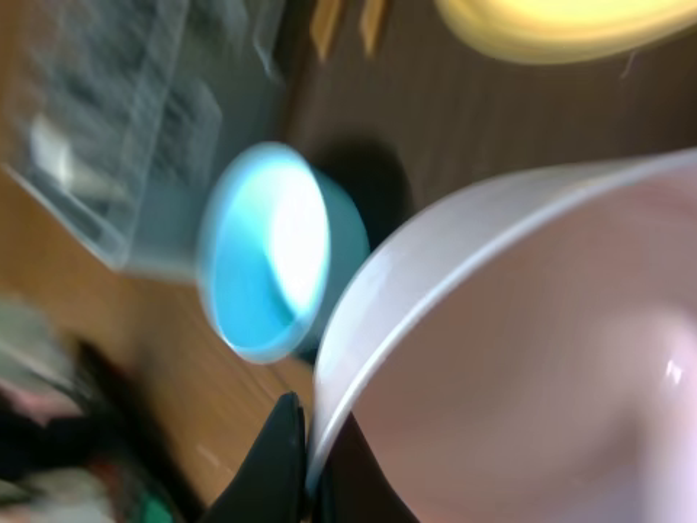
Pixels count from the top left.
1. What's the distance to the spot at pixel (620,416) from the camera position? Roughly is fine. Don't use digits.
One hundred twenty-five millimetres.
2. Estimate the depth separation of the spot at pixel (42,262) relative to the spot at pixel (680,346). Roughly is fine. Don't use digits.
Seven hundred thirty-one millimetres.
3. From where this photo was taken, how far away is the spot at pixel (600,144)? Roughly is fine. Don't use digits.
One hundred ninety-nine millimetres.
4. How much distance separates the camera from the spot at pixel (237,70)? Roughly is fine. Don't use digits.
Three hundred twenty-eight millimetres.
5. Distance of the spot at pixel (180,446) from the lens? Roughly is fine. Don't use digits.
Four hundred three millimetres.
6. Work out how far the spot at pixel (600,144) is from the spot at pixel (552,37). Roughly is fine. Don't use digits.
Fifty-five millimetres.
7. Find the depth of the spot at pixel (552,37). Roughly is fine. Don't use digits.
Two hundred thirteen millimetres.
